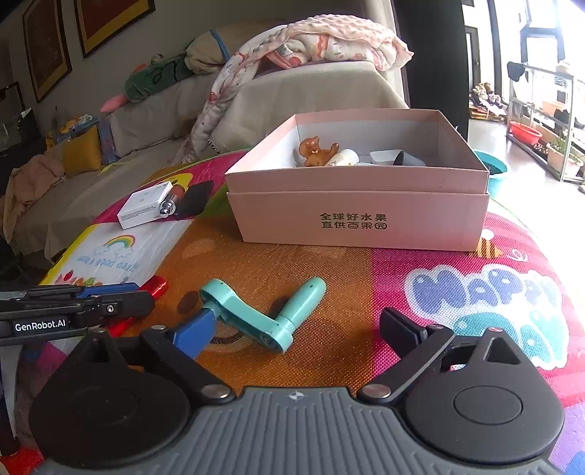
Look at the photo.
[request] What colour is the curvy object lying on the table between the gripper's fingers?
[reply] Teal green
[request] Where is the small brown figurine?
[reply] It is inside the open box on the table.
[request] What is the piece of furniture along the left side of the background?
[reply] It is a sofa with cushions and cloths on it.
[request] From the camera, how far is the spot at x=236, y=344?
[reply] About 16.3cm
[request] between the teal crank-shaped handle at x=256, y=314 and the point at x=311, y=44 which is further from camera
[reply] The point at x=311, y=44
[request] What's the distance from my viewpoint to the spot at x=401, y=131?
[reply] About 31.0cm
